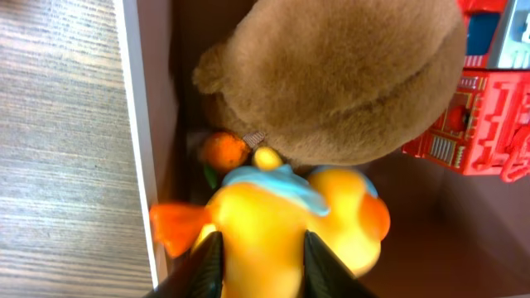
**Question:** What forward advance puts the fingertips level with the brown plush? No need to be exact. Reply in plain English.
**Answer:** The brown plush is 3 cm ahead.

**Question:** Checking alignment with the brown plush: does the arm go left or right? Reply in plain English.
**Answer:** Going by the photo, right.

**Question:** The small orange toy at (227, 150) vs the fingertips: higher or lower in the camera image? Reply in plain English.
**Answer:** In the camera image, the small orange toy at (227, 150) appears higher than the fingertips.

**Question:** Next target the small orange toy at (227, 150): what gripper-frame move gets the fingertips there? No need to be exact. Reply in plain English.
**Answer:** About 2 cm left, 1 cm up and 5 cm forward.

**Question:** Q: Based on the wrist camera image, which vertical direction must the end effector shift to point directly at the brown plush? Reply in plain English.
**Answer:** Up in the wrist-cam view.

